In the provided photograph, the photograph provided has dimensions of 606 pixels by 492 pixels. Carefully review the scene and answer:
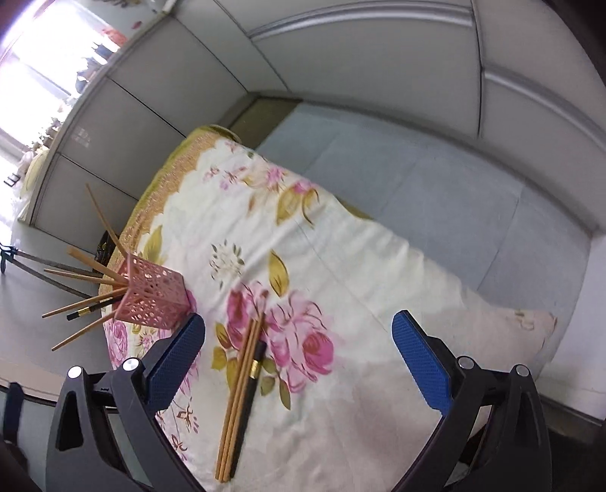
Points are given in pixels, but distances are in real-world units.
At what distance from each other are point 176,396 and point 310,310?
25.2cm

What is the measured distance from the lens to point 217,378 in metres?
0.236

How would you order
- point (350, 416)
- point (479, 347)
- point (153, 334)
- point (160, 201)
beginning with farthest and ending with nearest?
point (160, 201) > point (153, 334) > point (350, 416) > point (479, 347)

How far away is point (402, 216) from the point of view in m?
0.517

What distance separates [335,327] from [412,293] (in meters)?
0.072

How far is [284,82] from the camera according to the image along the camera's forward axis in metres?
0.754

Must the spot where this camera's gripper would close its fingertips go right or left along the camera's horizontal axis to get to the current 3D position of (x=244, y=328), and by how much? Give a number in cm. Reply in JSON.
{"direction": "left", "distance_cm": 6.1}

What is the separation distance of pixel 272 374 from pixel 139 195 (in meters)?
1.155

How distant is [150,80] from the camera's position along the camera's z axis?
67.2 centimetres

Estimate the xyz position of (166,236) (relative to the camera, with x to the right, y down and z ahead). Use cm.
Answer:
(-25.8, -2.7, 40.2)

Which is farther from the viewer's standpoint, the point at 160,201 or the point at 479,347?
the point at 160,201

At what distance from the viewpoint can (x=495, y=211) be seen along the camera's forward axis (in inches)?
15.59

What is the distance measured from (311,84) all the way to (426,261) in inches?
30.28

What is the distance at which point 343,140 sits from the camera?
687mm

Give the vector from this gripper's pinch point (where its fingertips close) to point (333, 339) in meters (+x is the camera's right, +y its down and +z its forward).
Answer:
(0.029, 0.041, 0.062)

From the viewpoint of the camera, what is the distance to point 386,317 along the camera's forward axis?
17.4 cm

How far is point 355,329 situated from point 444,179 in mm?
503

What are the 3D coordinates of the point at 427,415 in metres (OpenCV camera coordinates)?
(0.100, 0.128, 0.126)

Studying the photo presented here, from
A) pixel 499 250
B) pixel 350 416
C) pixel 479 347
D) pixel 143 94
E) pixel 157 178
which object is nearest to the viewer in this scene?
pixel 479 347

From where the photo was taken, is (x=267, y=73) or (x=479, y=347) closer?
(x=479, y=347)

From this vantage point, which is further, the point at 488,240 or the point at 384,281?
the point at 488,240

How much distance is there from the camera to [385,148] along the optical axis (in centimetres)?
60.1

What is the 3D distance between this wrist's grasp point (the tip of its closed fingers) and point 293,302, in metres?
0.095

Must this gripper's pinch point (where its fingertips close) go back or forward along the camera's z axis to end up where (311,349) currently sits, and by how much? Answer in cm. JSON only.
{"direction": "forward", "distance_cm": 6.9}

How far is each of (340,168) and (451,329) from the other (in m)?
0.593

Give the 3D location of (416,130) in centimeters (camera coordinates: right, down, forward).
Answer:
(35.2, -35.7, 56.6)

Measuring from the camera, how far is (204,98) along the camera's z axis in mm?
908
